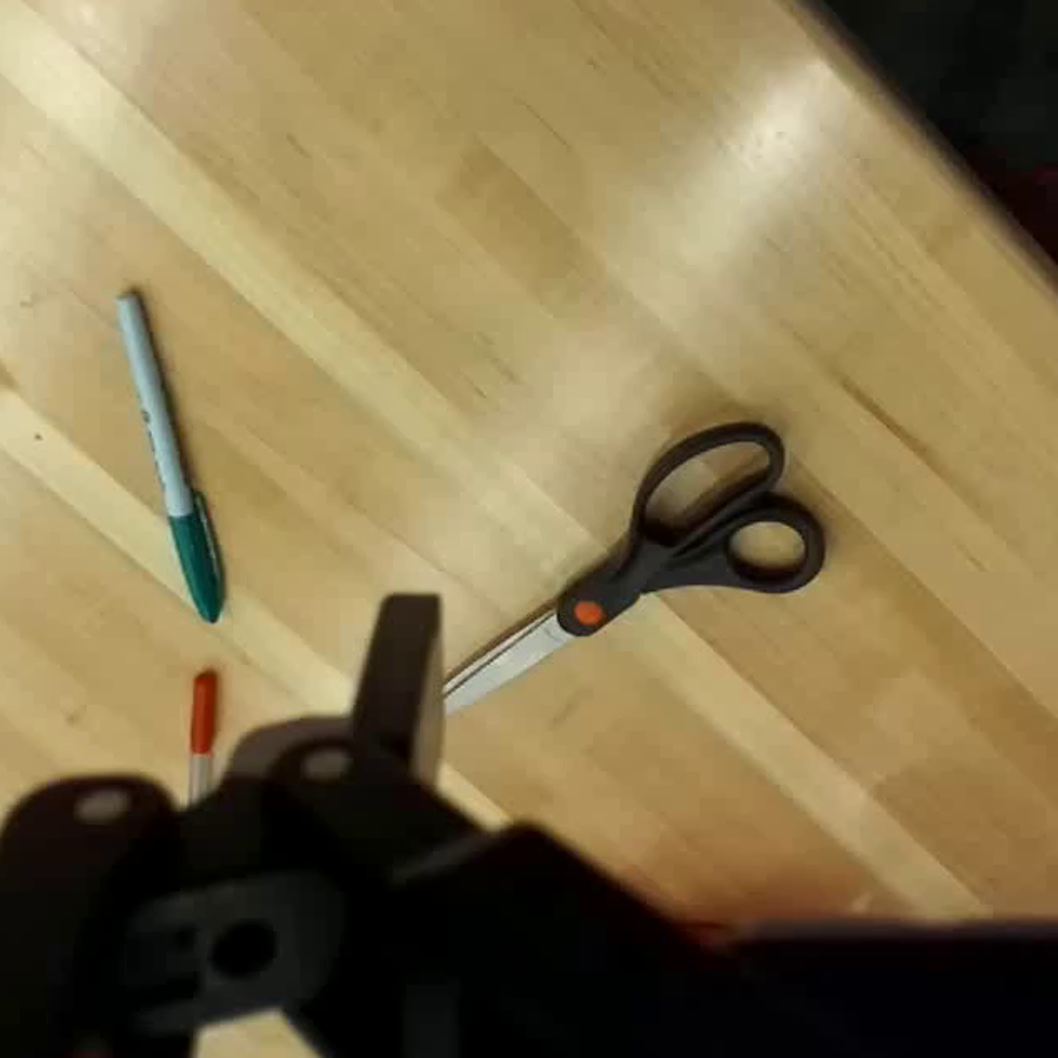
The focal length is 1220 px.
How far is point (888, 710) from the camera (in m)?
0.465
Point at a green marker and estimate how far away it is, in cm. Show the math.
Location: (187, 507)
Edge pixels: (122, 295), (217, 618)
Span in the image = √((217 - 122)² + (618 - 295)²) = 337 px
Physical span ≈ 13.5 cm
Depth = focal length × physical span / span in the image = 1220 × 13.5 / 337 = 48.9 cm
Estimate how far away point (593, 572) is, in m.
0.460
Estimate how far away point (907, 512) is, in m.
0.423
